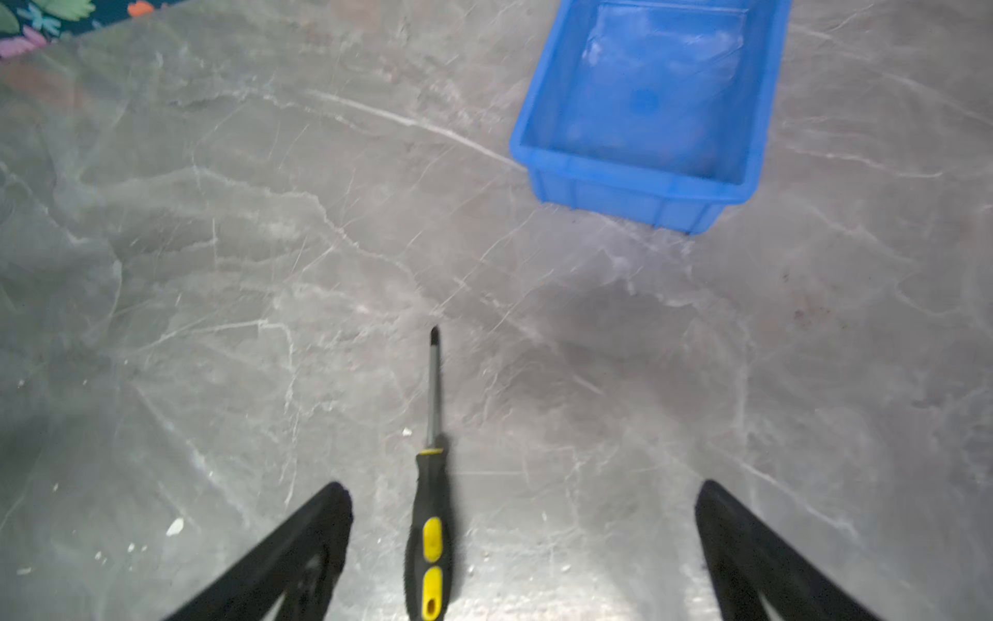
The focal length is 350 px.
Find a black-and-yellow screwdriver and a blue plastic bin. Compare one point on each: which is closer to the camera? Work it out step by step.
Black-and-yellow screwdriver: pixel (429, 559), depth ≈ 18.4 cm
Blue plastic bin: pixel (639, 138), depth ≈ 24.6 cm
Comparison: 18.4 < 24.6
Closer to the camera: black-and-yellow screwdriver
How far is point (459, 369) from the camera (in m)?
0.230
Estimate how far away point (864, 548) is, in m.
0.171
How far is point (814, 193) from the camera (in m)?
0.217
